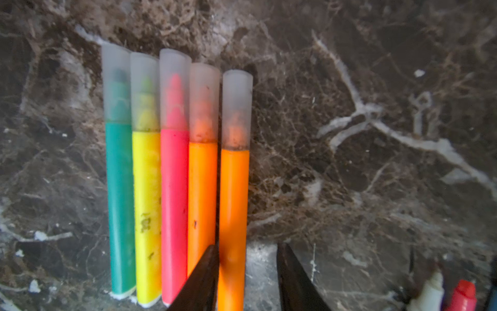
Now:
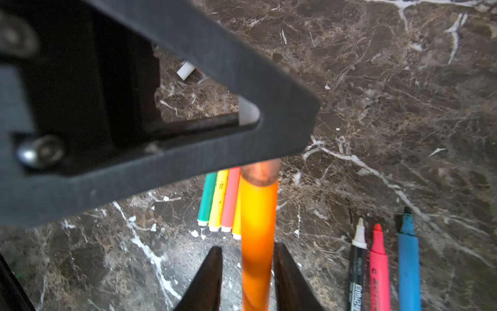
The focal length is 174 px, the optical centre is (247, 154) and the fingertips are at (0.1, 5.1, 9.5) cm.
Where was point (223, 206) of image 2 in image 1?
[159, 261]
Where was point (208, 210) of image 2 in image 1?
[129, 269]
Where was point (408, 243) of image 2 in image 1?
out of view
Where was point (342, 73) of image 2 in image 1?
out of view
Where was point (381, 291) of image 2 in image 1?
out of view
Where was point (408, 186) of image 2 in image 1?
out of view
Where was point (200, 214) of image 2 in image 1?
[114, 275]
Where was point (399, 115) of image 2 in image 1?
out of view
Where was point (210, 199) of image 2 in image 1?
[130, 249]
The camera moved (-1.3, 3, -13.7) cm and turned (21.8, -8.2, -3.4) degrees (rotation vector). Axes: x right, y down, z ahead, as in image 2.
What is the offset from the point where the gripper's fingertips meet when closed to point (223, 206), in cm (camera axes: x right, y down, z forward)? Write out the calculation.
Match in image 1: (159, 261)
Lens distortion: small
With the camera's turn undone = (159, 261) rotated by (-21.8, 8.2, 3.4) degrees = (151, 364)
Parallax in y = 364 - 206 = 158 px
Pixels from centre = 364 - 154 = 210 px
Depth = (focal length * move down - pixels from centre * move ahead) / parallax = (174 * 3 - 210 * (-13.7)) / 158 = (522 - (-2877)) / 158 = 3399 / 158 = 21.5 cm
Right of the camera: about -3.0 cm
Down from the camera: about 6.0 cm
Offset = (right, down, depth) - fingertips = (-3.0, 6.0, 21.5) - (0.1, 5.1, 9.5) = (-3.1, 0.9, 12.0) cm
Between the fingers? no
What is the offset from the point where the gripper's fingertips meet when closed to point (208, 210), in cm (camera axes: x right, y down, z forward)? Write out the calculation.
Match in image 1: (129, 269)
Lens distortion: small
With the camera's turn undone = (129, 269) rotated by (-21.8, 8.2, 3.4) degrees = (113, 370)
Parallax in y = 370 - 210 = 160 px
Pixels from centre = 370 - 154 = 216 px
Depth = (focal length * move down - pixels from centre * move ahead) / parallax = (174 * 3 - 216 * (-13.7)) / 160 = (522 - (-2959.2)) / 160 = 3481.2 / 160 = 21.8 cm
Right of the camera: about -4.9 cm
Down from the camera: about 6.4 cm
Offset = (right, down, depth) - fingertips = (-4.9, 6.4, 21.8) - (0.1, 5.1, 9.5) = (-5.0, 1.3, 12.3) cm
Between the fingers? no
